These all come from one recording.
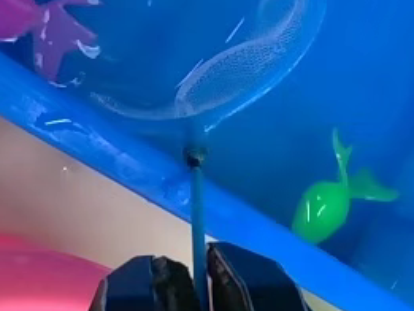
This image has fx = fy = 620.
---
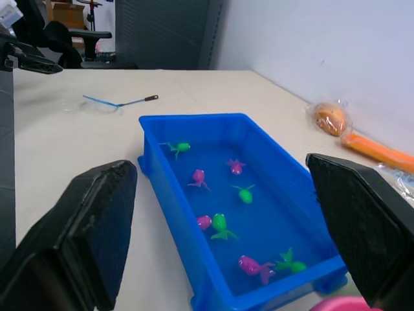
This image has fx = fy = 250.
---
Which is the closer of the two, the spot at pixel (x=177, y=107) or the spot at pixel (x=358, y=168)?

the spot at pixel (x=358, y=168)

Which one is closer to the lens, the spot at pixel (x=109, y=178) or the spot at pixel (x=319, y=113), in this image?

the spot at pixel (x=109, y=178)

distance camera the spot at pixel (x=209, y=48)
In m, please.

about 1.062m

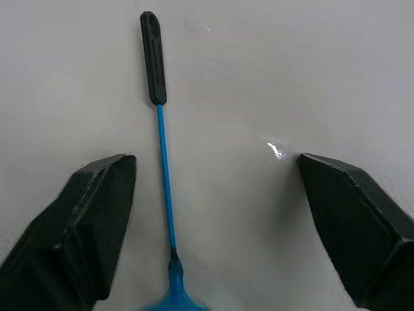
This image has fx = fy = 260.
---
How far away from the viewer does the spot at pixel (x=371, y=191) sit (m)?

about 0.064m

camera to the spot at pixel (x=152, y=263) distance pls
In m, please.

about 0.094m

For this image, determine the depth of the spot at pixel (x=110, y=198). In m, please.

about 0.070m

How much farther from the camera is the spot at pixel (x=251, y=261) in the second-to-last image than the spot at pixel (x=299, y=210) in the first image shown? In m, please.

0.056m

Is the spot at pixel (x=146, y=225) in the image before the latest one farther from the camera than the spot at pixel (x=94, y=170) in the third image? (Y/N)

Y

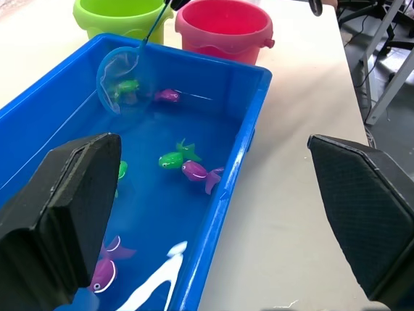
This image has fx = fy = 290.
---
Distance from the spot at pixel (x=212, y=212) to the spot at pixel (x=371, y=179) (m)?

about 0.075m

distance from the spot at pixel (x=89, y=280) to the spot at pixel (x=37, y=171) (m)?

about 0.029m

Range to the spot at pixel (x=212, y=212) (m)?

about 0.129m

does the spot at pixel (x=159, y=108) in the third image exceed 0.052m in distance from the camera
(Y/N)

Y

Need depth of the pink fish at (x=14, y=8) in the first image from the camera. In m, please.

about 0.166m

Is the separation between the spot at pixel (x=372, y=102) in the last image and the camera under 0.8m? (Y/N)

N

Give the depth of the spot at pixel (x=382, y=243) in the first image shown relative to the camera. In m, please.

about 0.217m

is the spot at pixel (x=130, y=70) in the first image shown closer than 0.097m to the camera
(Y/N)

N

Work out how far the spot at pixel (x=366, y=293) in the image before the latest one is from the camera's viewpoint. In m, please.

about 0.064m

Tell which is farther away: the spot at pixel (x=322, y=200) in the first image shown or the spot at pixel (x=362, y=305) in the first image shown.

the spot at pixel (x=322, y=200) in the first image shown

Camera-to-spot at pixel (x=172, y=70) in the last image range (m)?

about 0.289m

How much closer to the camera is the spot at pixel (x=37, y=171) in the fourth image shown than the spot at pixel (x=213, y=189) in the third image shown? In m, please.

0.035m

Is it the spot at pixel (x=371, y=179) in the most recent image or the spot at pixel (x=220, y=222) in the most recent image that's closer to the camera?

the spot at pixel (x=371, y=179) in the most recent image

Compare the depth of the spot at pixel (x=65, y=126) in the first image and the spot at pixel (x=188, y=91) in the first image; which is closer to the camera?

the spot at pixel (x=65, y=126) in the first image

